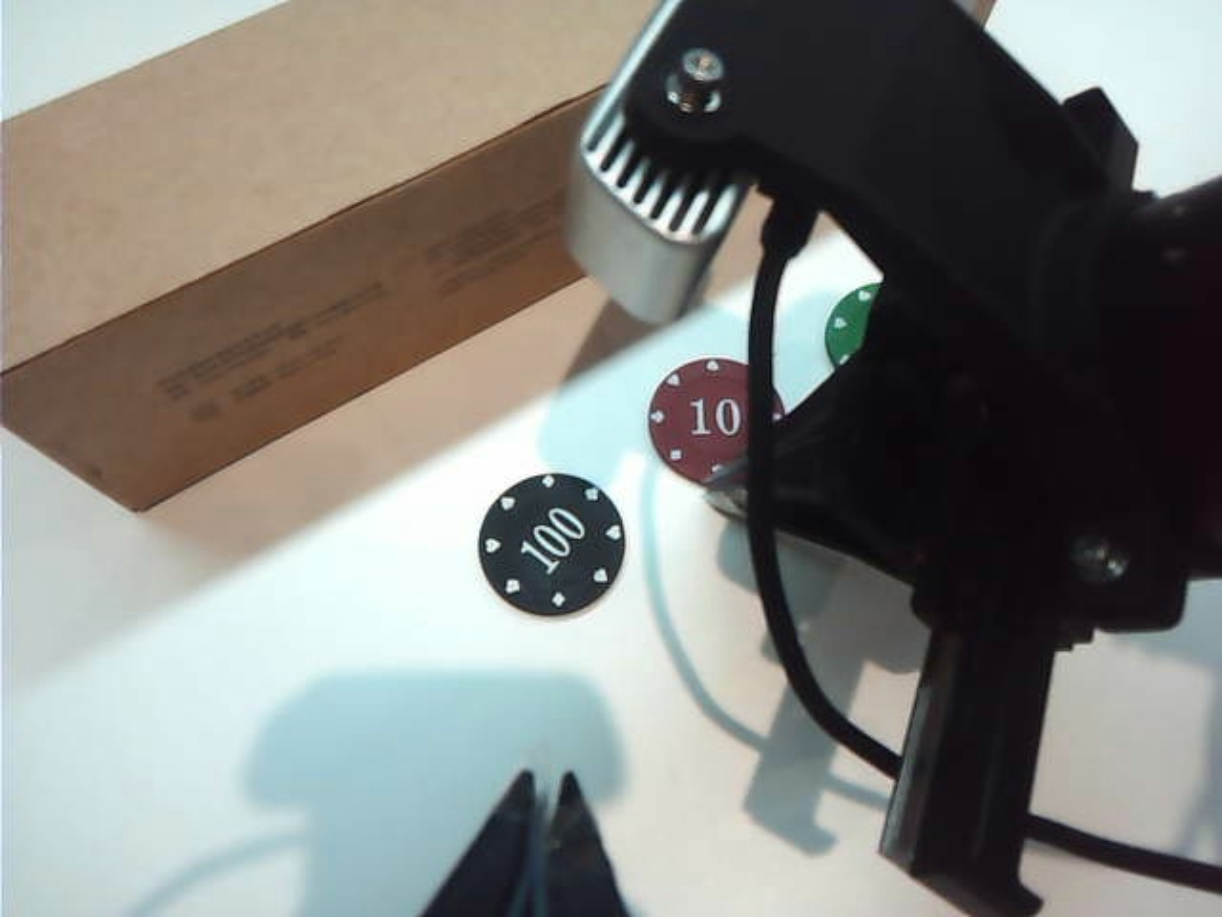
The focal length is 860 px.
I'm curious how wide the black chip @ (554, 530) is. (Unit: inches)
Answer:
1.5 inches
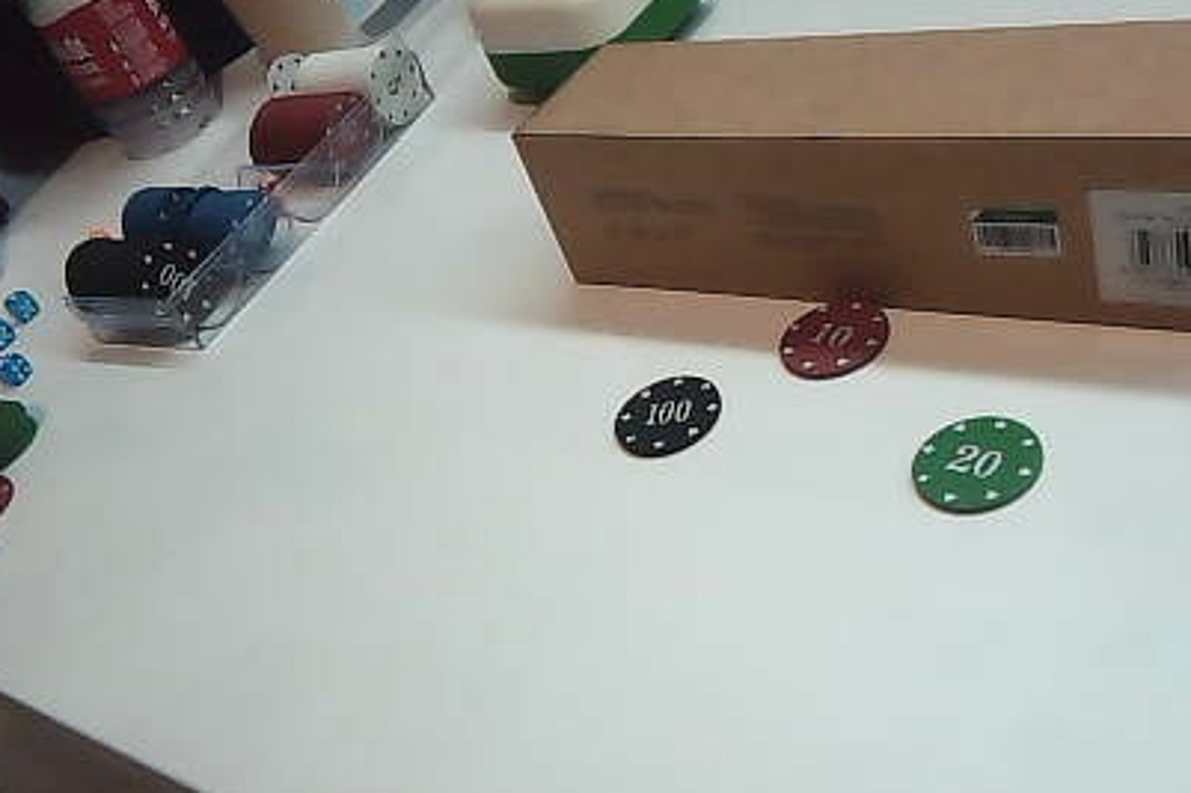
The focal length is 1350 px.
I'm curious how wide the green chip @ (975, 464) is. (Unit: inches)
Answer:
1.5 inches
